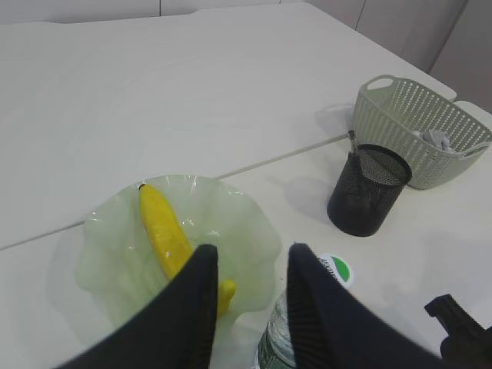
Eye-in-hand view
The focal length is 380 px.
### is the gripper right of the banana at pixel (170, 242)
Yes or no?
Yes.

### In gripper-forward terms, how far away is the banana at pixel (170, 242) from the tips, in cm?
27.2 centimeters.

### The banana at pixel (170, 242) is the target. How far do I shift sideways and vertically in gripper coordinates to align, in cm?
Left: 9.2 centimeters, then down: 15.7 centimeters.

